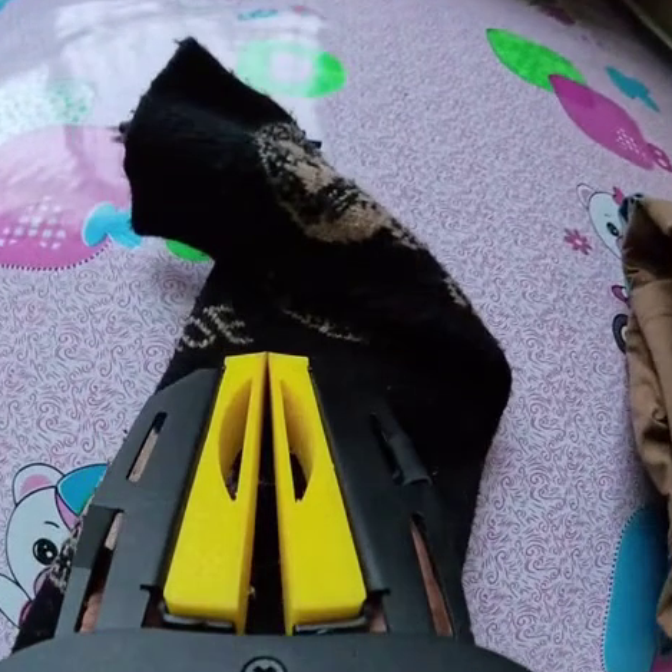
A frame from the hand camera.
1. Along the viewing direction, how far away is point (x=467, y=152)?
0.323 metres
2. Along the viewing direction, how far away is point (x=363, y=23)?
0.385 metres
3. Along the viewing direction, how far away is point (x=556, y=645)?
0.200 metres
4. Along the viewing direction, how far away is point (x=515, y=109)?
0.368 metres
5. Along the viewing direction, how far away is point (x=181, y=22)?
0.346 metres
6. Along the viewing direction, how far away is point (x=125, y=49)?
0.318 metres
